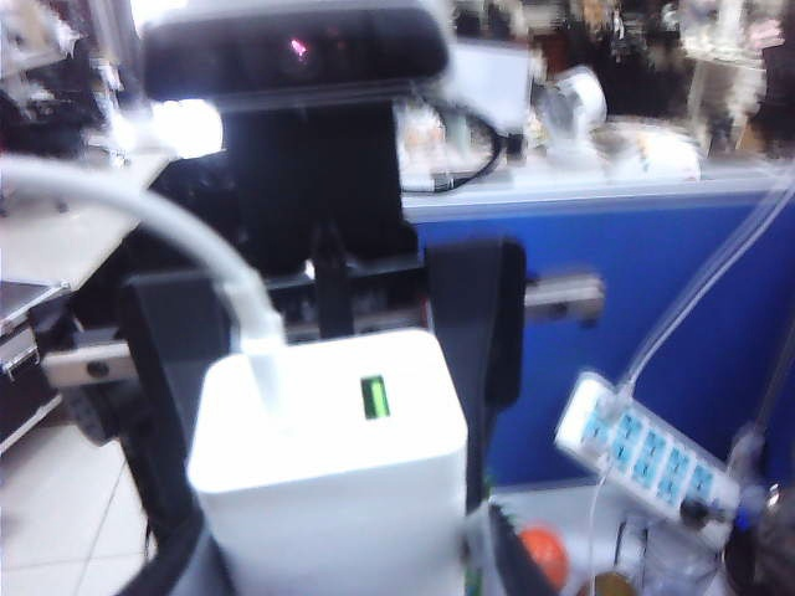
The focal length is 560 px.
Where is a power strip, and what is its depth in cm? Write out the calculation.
Pixel: (625, 441)
Opposite edges: (568, 404), (733, 515)
Apparent span = √((733 - 568)² + (515 - 404)²) = 199 px
Physical span ≈ 26.9 cm
Depth = focal length · physical span / apparent span = 560 · 26.9 / 199 = 75.7 cm
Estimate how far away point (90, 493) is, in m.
1.81
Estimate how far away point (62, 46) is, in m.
4.45
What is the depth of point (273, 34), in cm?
11.5
